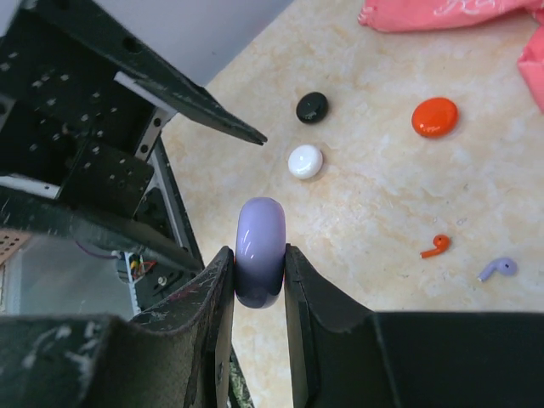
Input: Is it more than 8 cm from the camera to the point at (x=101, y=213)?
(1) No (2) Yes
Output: (2) Yes
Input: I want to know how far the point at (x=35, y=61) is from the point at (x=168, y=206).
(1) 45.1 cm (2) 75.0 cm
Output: (1) 45.1 cm
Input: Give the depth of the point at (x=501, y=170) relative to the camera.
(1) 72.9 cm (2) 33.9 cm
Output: (2) 33.9 cm
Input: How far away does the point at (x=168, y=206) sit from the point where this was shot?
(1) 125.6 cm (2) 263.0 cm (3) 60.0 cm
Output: (3) 60.0 cm
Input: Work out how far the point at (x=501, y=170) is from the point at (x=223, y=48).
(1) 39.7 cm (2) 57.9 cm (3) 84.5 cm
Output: (2) 57.9 cm
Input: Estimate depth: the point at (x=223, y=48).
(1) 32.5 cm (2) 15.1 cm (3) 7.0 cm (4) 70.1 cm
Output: (4) 70.1 cm
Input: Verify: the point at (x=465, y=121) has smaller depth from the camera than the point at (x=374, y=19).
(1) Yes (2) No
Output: (1) Yes
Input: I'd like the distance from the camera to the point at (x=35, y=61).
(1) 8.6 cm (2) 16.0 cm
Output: (2) 16.0 cm
